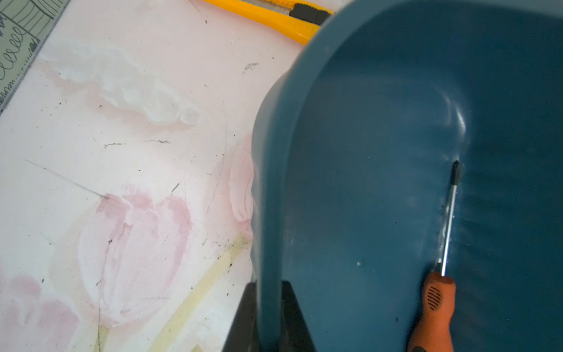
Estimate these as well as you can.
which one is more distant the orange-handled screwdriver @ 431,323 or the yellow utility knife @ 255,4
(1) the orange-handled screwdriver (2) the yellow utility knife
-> (2)
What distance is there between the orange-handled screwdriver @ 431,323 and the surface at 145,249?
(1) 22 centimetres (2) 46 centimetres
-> (1)
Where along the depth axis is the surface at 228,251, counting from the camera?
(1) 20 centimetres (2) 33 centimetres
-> (1)
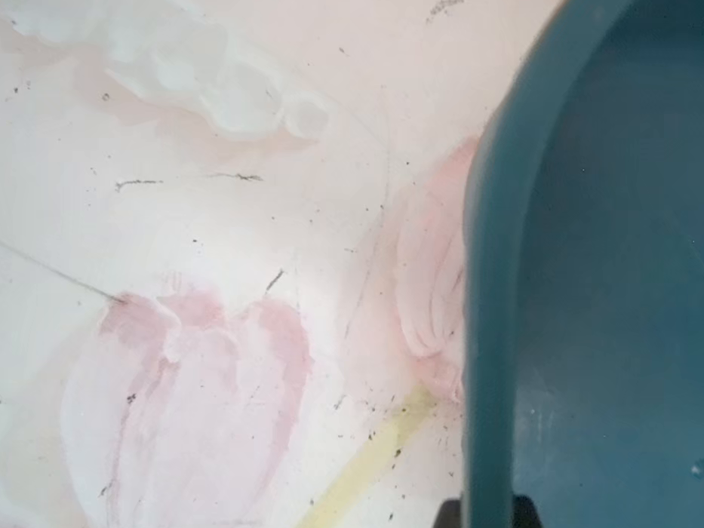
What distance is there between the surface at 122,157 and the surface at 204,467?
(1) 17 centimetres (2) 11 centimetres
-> (2)
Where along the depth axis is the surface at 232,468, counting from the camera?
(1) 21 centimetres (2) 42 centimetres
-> (1)
